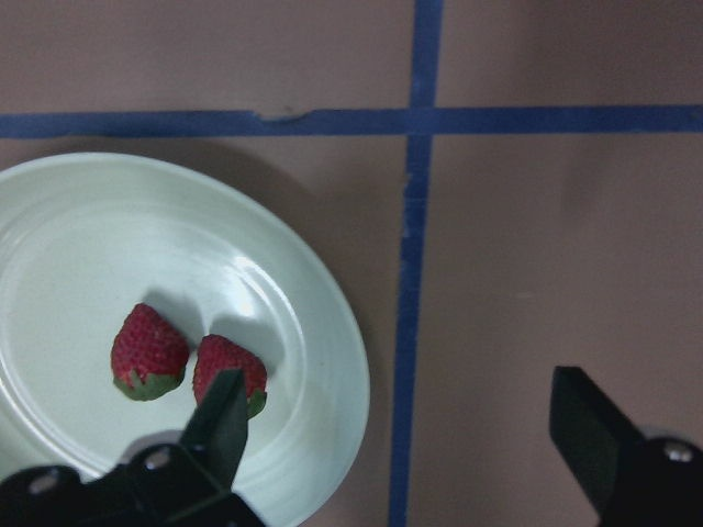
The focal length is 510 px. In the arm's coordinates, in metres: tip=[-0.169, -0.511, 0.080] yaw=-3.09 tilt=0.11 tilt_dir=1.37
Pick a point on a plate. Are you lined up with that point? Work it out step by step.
Plate: pixel (111, 242)
Spot straight below the gripper: (394, 298)
Error right in the image ≈ -0.120 m
Error up in the image ≈ 0.028 m
Image right, in the arm's axes = (cos(yaw), sin(yaw)) = (cos(-3.09), sin(-3.09)) = (-0.999, -0.052)
Image up, in the arm's axes = (-sin(yaw), cos(yaw)) = (0.052, -0.999)
Move = error right · image right + error up · image up = -0.120 · (-0.999, -0.052) + 0.028 · (0.052, -0.999) = (0.121, -0.022) m
Goal = tip + move = (-0.169, -0.511) + (0.121, -0.022) = (-0.048, -0.533) m
Length of the move = √(0.121² + (-0.022)²) = 0.123 m
Lined up (within 0.02 m)? 0.123 ≥ 0.02, so no
